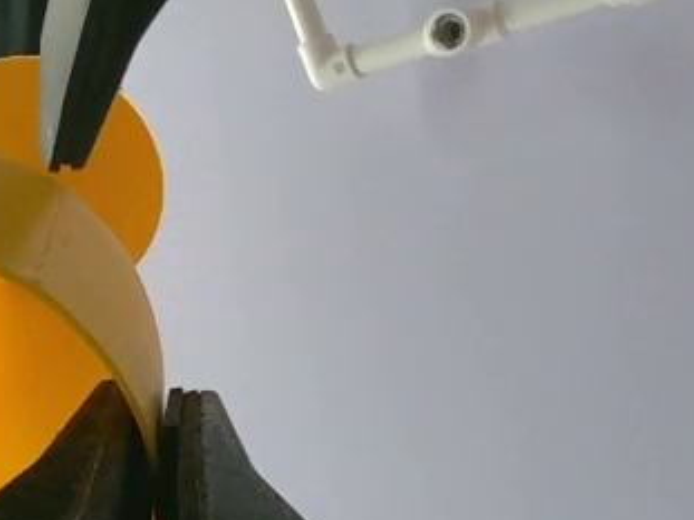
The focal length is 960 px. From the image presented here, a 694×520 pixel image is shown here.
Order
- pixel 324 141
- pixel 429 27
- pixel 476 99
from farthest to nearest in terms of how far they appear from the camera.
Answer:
pixel 324 141 → pixel 476 99 → pixel 429 27

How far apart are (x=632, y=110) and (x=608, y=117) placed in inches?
0.80

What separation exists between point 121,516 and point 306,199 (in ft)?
3.022

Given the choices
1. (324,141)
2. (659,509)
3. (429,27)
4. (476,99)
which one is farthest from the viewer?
(324,141)

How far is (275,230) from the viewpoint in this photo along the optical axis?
3.388ft

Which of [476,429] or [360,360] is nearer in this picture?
[476,429]

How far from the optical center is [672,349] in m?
0.800

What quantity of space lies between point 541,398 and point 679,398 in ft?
0.367

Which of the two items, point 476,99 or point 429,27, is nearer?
point 429,27

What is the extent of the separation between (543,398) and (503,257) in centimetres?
12.9

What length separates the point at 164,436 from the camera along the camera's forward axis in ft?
0.439

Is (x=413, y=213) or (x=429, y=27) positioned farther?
(x=413, y=213)

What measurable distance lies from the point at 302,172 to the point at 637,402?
1.345 ft

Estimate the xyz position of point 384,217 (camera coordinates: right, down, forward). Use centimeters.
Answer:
(3.4, -4.2, 96.2)

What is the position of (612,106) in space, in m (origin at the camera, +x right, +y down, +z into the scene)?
(0.222, -0.131, 0.852)

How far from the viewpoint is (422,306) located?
3.040 feet

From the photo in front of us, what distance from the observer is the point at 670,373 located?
79.9 centimetres

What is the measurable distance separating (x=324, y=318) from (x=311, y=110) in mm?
223

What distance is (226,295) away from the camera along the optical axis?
105.7 cm

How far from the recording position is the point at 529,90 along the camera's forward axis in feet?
2.935

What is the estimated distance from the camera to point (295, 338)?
1002 mm

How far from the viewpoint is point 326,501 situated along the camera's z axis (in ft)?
3.124

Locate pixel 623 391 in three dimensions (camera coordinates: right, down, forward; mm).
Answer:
(220, 107, 815)
